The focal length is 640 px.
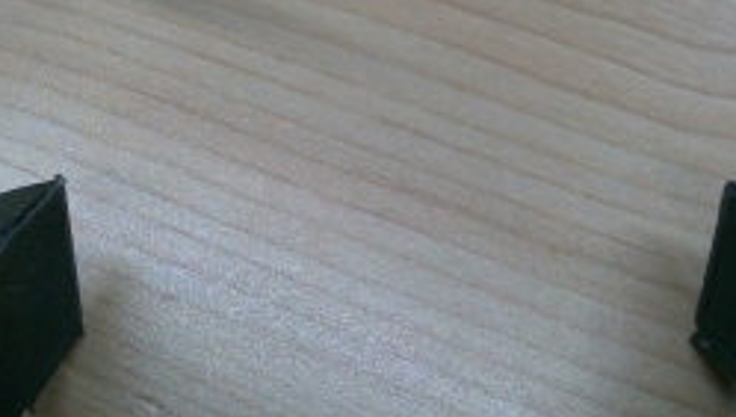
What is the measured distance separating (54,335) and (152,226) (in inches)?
1.16

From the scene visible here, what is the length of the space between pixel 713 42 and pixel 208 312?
10.3cm

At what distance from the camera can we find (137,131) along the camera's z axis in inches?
4.29

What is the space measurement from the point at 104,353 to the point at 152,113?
41 millimetres

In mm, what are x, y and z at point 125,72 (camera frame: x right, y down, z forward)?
(-44, -25, 113)

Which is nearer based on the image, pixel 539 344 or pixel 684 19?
pixel 539 344

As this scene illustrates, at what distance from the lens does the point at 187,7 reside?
11.9 cm

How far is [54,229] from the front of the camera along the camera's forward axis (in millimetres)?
74

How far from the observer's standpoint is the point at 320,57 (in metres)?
0.12

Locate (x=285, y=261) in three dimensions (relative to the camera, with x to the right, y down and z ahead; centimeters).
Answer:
(-1.3, 0.8, 10.1)

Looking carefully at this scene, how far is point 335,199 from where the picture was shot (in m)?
0.11

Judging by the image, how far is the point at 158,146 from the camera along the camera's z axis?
0.11m

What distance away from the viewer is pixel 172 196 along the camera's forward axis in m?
0.10

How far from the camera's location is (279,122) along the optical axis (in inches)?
4.36

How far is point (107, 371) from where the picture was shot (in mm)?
94

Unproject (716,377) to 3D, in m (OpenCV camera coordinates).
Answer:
(0.051, 0.024, 0.098)

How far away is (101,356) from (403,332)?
45mm

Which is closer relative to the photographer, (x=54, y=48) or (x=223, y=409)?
(x=223, y=409)

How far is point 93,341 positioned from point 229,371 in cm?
2.1

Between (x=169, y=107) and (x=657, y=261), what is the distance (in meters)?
0.09

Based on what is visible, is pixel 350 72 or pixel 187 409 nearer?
pixel 187 409
